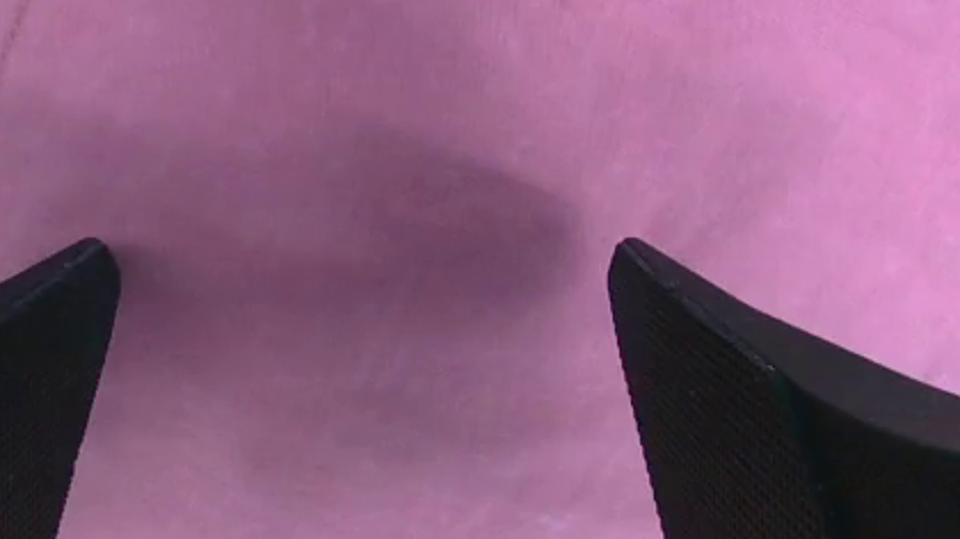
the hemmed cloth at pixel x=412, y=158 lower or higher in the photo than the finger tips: higher
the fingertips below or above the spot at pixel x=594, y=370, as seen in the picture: above
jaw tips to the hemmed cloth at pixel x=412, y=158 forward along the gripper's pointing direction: 0.6 in
